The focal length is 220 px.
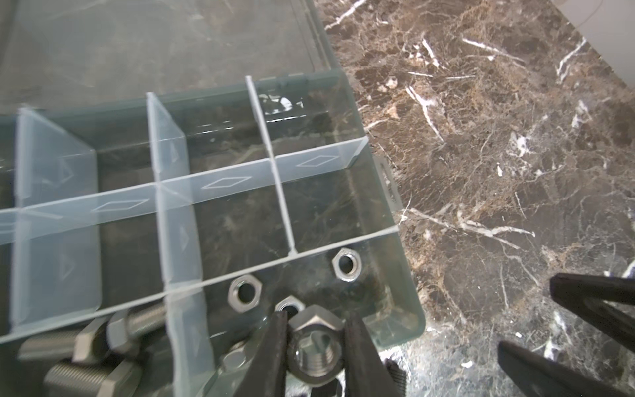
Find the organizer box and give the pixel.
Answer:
(410, 295)

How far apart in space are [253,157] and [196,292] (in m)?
0.115

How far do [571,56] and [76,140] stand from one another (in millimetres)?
562

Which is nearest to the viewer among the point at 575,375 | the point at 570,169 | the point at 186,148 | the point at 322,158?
the point at 575,375

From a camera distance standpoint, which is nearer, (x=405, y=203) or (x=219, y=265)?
(x=219, y=265)

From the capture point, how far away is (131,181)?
0.629 feet

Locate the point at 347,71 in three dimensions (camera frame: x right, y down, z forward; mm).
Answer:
(35, -132, 250)

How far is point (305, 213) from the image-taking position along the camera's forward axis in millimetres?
203

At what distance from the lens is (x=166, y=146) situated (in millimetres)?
160

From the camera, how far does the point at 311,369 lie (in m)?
0.065

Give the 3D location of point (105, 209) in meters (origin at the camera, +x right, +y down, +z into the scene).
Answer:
(-0.147, 0.008, 0.155)

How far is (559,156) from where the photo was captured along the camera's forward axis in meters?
0.255

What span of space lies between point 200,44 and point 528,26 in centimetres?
42.3

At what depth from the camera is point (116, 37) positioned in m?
0.226

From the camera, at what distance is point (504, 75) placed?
276 millimetres

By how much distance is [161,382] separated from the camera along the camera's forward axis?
16.0 centimetres

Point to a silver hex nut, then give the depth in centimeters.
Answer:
(314, 357), 6.8 centimeters

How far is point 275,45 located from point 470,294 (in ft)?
1.007
